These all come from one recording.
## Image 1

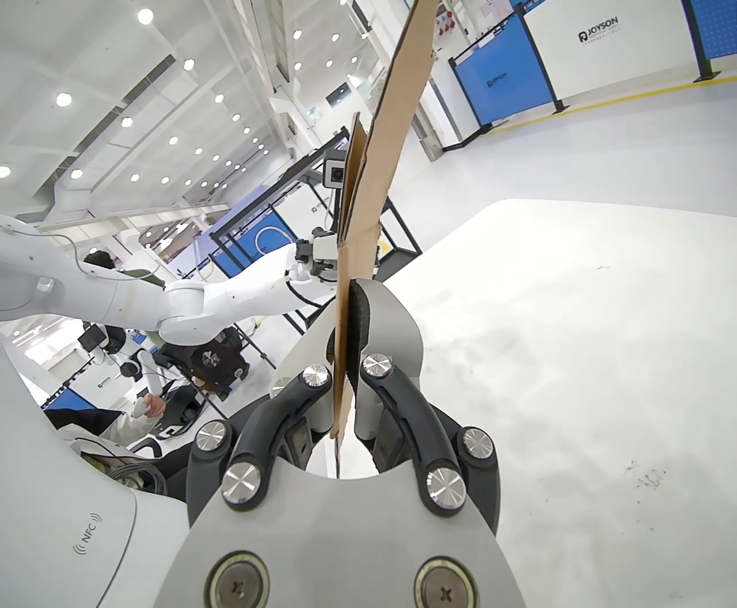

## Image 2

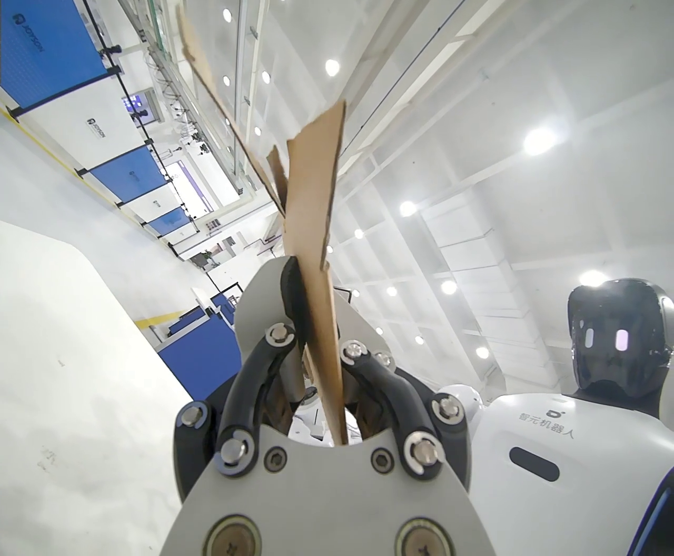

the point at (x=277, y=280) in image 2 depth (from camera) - 0.1m
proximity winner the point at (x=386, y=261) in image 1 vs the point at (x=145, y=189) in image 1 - the point at (x=386, y=261) in image 1
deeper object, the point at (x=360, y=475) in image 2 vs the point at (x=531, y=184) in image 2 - the point at (x=531, y=184) in image 2
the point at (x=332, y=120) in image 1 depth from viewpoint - 5.0m
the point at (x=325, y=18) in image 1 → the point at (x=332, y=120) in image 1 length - 1.6m
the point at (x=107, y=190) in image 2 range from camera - 3.7m
